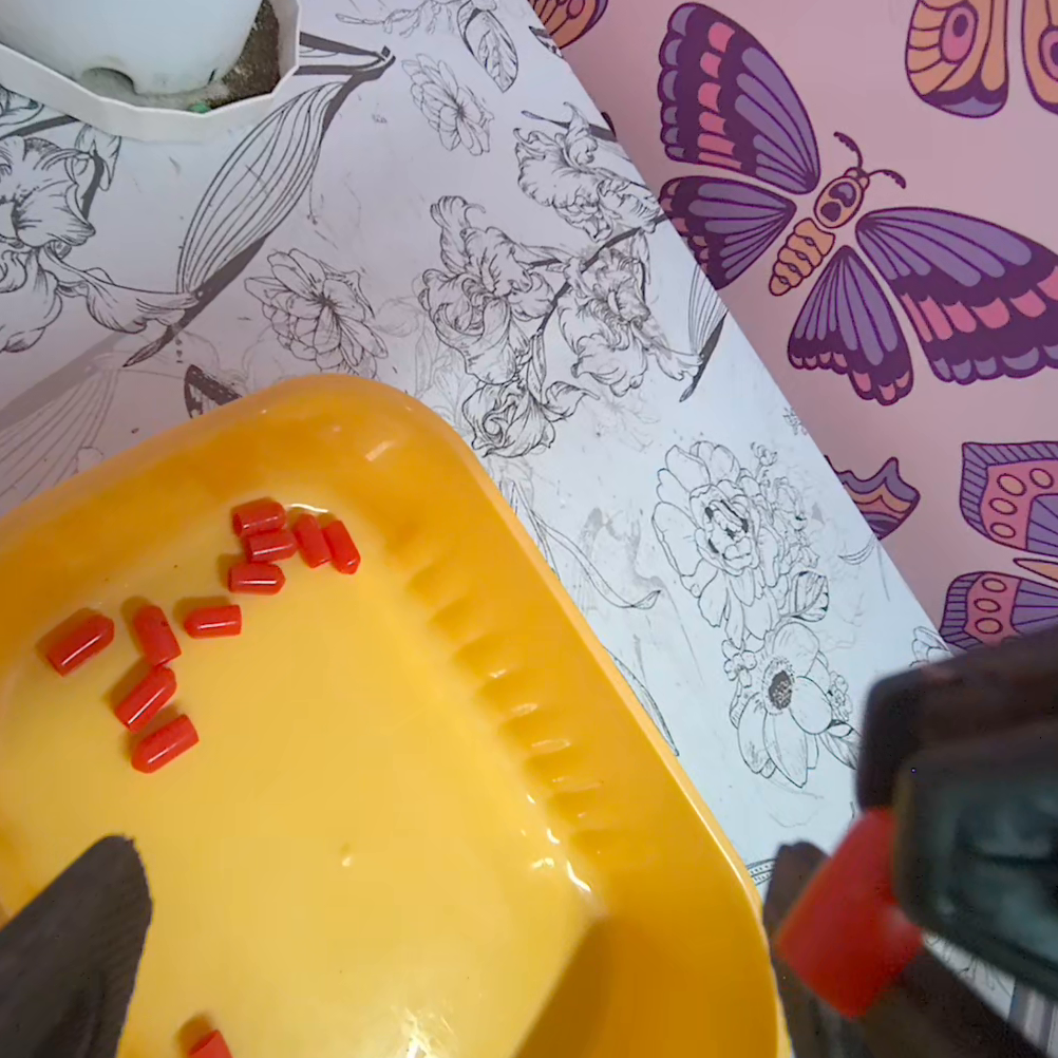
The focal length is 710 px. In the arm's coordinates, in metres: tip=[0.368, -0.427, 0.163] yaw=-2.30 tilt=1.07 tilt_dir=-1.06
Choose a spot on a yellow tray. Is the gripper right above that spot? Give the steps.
Yellow tray: pixel (610, 692)
Spot straight below the gripper: (198, 896)
Error right in the image ≈ 0.108 m
Error up in the image ≈ 0.055 m
Image right, in the arm's axes = (cos(yaw), sin(yaw)) = (cos(-2.30), sin(-2.30)) = (-0.666, -0.746)
Image up, in the arm's axes = (-sin(yaw), cos(yaw)) = (0.746, -0.666)
Move = error right × image right + error up × image up = 0.108 × (-0.666, -0.746) + 0.055 × (0.746, -0.666) = (-0.031, -0.117) m
Target = tip + move = (0.368, -0.427) + (-0.031, -0.117) = (0.337, -0.544) m
Length of the move = √((-0.031)² + (-0.117)²) = 0.121 m
Lined up (within 0.02 m)? 0.121 ≥ 0.02, so no
